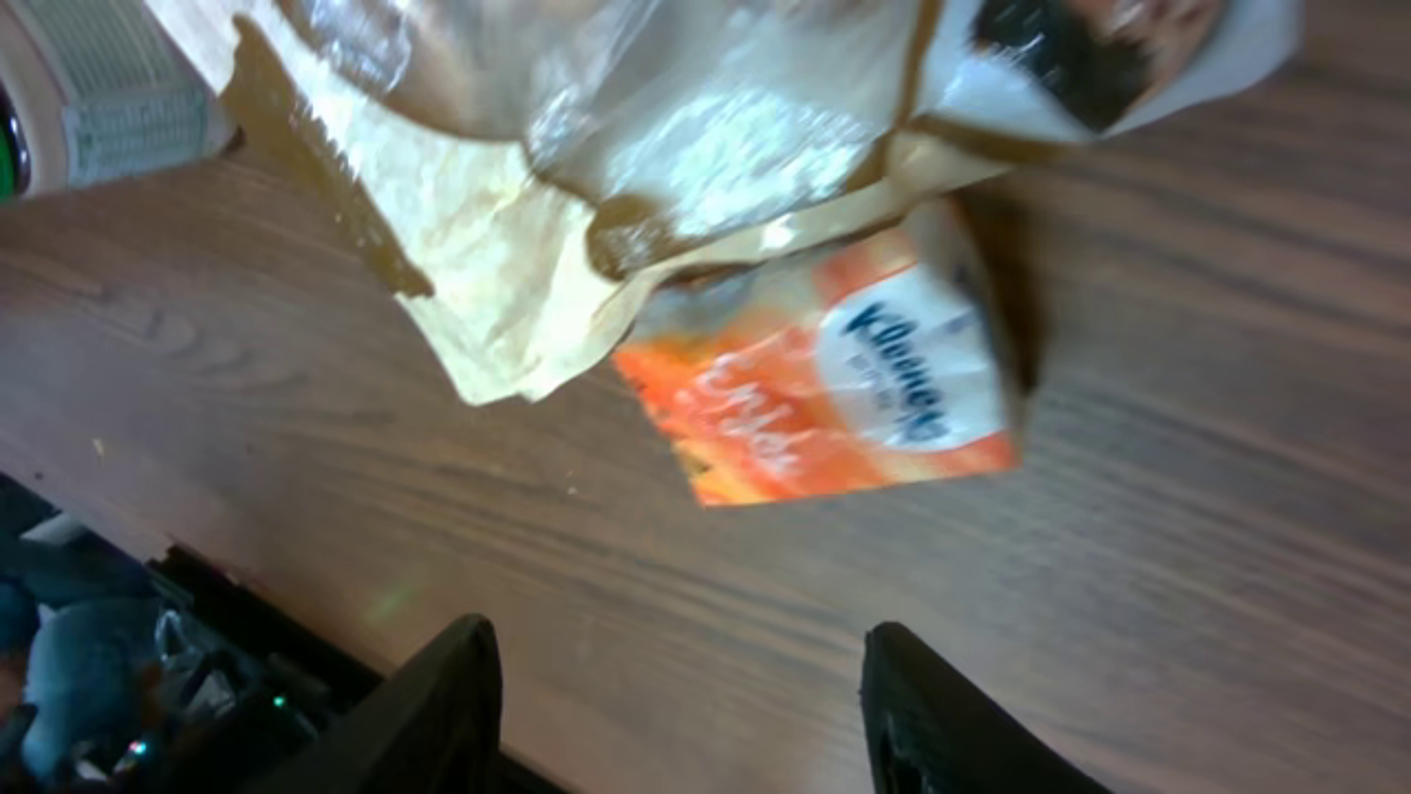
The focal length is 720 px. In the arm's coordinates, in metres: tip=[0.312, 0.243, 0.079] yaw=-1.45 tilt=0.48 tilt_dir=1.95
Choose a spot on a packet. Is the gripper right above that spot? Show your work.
Packet: pixel (816, 371)
Where the gripper would land: (830, 440)
Gap right in the image ≈ -0.004 m
Gap up in the image ≈ 0.015 m
Image right, in the arm's axes = (cos(yaw), sin(yaw)) = (cos(-1.45), sin(-1.45)) = (0.121, -0.993)
Image up, in the arm's axes = (-sin(yaw), cos(yaw)) = (0.993, 0.121)
Move = gap right × image right + gap up × image up = -0.004 × (0.121, -0.993) + 0.015 × (0.993, 0.121) = (0.014, 0.006) m
Goal = tip + move = (0.312, 0.243) + (0.014, 0.006) = (0.326, 0.249) m
Length of the move = √(0.014² + 0.006²) = 0.015 m
Lined up (within 0.02 m)? 0.015 < 0.02, so yes
